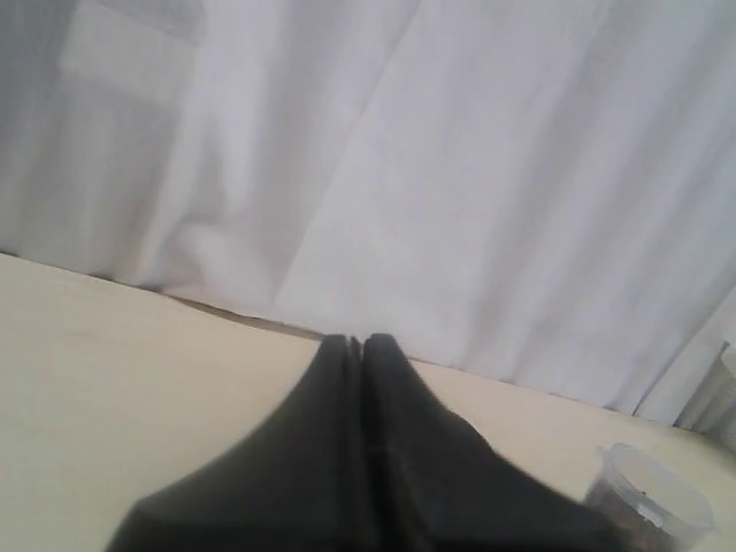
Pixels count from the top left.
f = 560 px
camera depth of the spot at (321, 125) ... 68.6 centimeters
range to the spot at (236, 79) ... 65.1 centimeters
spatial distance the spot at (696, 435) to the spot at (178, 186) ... 99.5 centimeters
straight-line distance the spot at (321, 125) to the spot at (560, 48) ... 31.1 centimeters
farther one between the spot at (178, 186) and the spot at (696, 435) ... the spot at (696, 435)
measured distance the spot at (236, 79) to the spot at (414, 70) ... 21.4 centimeters
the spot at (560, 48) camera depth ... 70.5 centimeters
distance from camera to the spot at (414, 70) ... 69.4 centimeters
